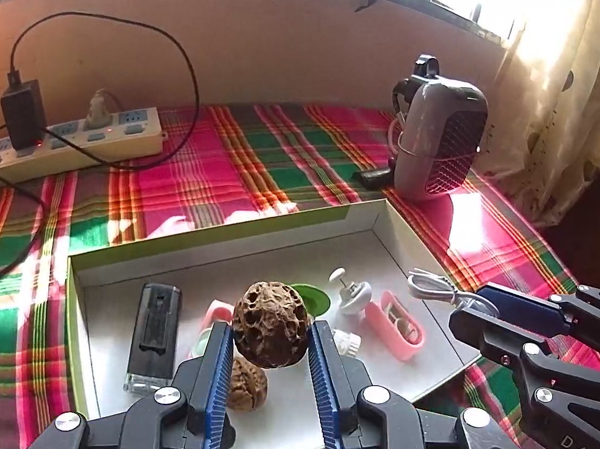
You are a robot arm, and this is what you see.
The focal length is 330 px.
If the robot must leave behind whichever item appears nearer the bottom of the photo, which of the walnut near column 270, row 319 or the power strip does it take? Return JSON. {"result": "the power strip"}
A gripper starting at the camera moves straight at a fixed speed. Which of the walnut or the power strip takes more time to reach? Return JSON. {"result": "the power strip"}
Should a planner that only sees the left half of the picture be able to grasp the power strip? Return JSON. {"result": "yes"}
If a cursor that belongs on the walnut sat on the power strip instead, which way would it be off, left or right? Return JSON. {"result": "left"}
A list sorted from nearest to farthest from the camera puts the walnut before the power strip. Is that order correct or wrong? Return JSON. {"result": "correct"}
